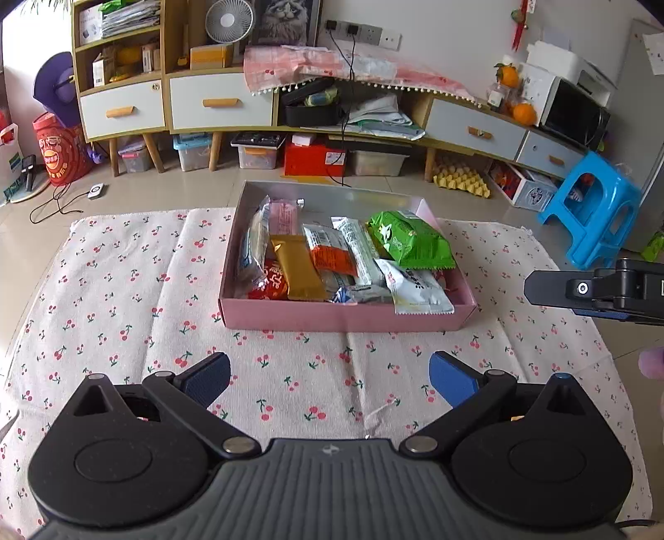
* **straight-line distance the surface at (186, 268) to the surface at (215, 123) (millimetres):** 813
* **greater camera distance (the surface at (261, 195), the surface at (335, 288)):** surface at (261, 195)
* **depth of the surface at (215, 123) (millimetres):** 897
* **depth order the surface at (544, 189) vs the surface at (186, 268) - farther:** surface at (544, 189)
